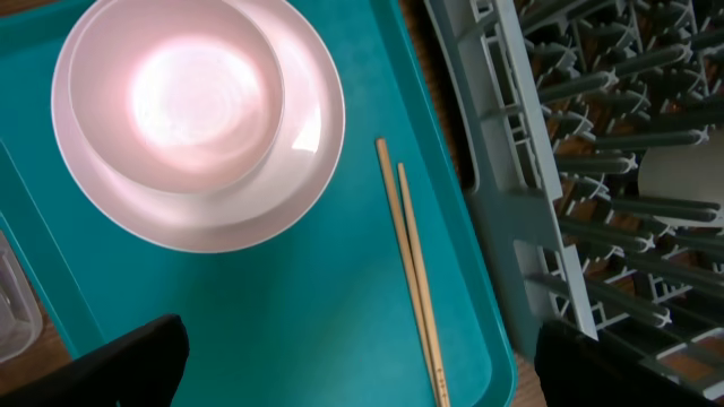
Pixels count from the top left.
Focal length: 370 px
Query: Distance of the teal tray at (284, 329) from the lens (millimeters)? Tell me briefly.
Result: 286 mm or so.
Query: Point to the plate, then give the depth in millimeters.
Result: (307, 170), 268 mm
